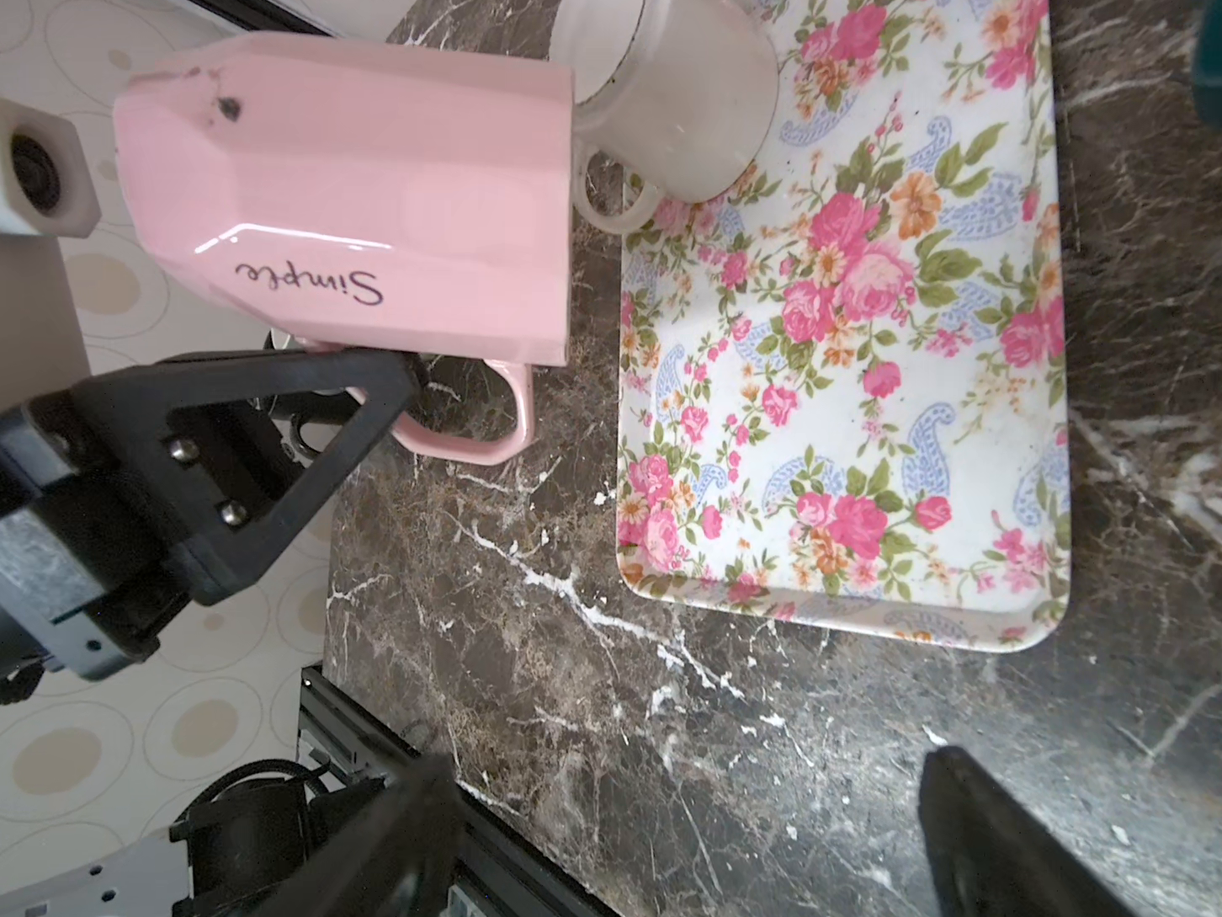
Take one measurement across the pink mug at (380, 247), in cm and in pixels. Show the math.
True span: about 10.7 cm
Edges: (135, 224), (568, 266)
Span in pixels = sqrt((568 - 135)^2 + (266 - 224)^2) = 435 px
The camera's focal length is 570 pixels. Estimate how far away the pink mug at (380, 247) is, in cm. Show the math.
Depth = focal length * true span / span in pixels = 570 * 10.7 / 435 = 14.0 cm
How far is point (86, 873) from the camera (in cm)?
34.6
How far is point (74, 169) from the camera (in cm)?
17.2
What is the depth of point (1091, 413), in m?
0.188
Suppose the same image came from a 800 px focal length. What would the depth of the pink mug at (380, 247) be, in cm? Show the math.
Depth = focal length * true span / span in pixels = 800 * 10.7 / 435 = 19.7 cm
